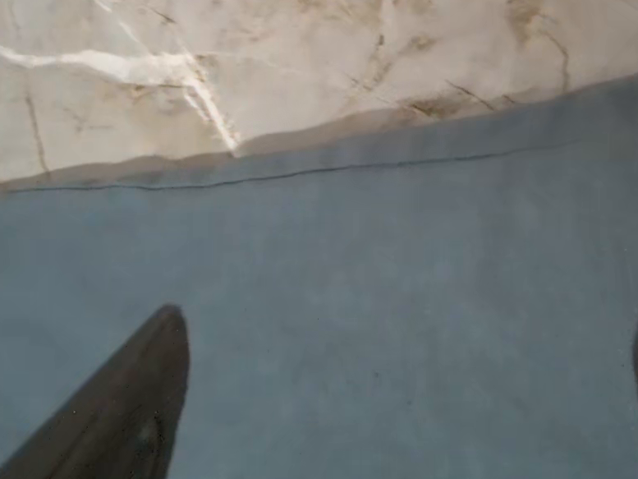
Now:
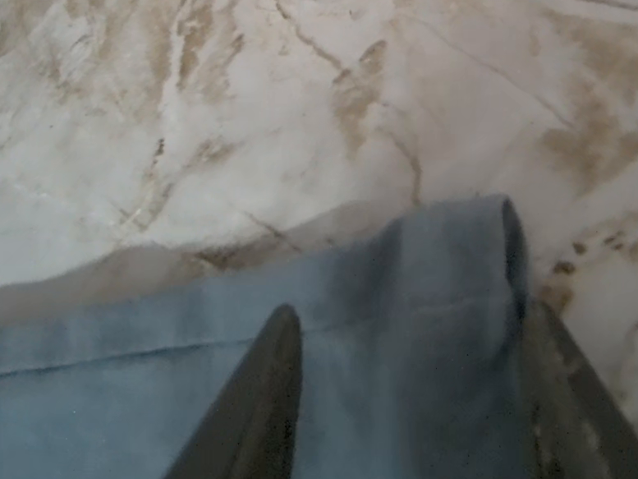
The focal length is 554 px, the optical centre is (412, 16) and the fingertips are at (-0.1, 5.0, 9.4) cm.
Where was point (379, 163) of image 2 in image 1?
[539, 51]
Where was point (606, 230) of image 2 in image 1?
out of view
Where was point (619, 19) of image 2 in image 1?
out of view
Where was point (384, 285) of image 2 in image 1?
[563, 122]
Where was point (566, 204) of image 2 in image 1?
out of view
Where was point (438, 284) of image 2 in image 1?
[603, 121]
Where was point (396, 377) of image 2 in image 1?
[575, 172]
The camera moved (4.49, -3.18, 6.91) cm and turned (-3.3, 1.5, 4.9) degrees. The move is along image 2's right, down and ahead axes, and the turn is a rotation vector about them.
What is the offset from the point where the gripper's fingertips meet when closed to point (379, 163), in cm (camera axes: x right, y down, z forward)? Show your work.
Same point in image 1: (539, 51)
Lens distortion: small
Corrected for the turn = (539, 51) rotated by (3.3, -1.5, -4.9) degrees = (525, 9)
Disparity in y = 9 - 163 = -154 px
Pixels from centre = 9 - 16 = -7 px
Depth = (focal length × move down - pixels from centre × move ahead) / disparity = (554 × (-3.18) - (-7) × 6.91) / (-154) = (-1761.72 - (-48.37)) / (-154) = -1713.35 / (-154) = 11.1 cm
Right of the camera ≈ -0.7 cm
Down from the camera ≈ 2.8 cm
Offset = (right, down, depth) - fingertips = (-0.7, 2.8, 11.1) - (-0.1, 5.0, 9.4) = (-0.6, -2.2, 1.7) cm
Is that point where the fingertips would close? no
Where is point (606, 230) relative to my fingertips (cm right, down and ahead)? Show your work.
Same point in image 1: out of view, so can't triangulate
Depth by eye ≈ 9.9 cm
Right of the camera ≈ 3.5 cm
Down from the camera ≈ 3.6 cm
Offset = (right, down, depth) - fingertips = (3.5, 3.6, 9.9) - (-0.1, 5.0, 9.4) = (3.6, -1.4, 0.5) cm
Is that point where the fingertips would close? maybe
